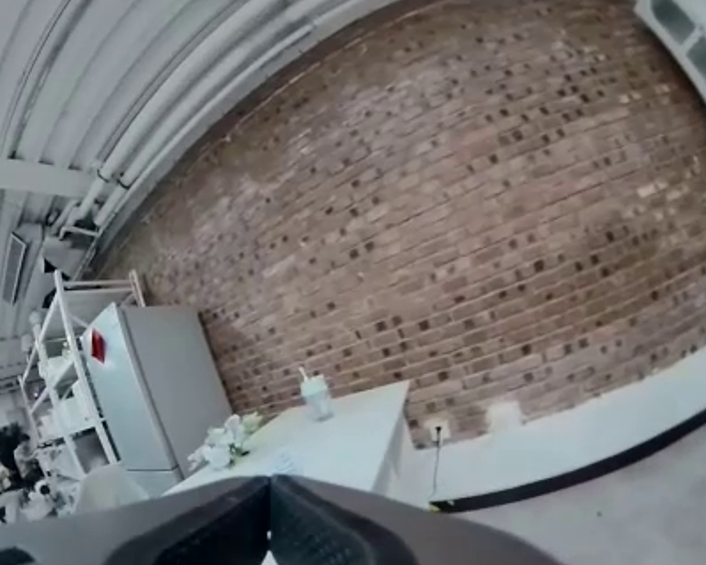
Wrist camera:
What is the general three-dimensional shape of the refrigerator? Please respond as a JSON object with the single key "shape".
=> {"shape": "rectangular box"}
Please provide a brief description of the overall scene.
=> The photograph shows a tilted, wide-angle view of an indoor space with a large wall and a pale ceiling along which pipes run. A refrigerator and a white shelving rack stand at the left, near a white table holding flowers and a tumbler. Part of a dark gripper is visible along the bottom edge.
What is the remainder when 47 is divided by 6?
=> The remainder when 47 is divided by 6 is 5.
Need depth of the spot at <317, 395> from the camera. (in m)
=> 0.86
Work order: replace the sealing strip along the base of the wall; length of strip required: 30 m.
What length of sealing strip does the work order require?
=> The work order requires 30 m of sealing strip.
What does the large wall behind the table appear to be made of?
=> Brick
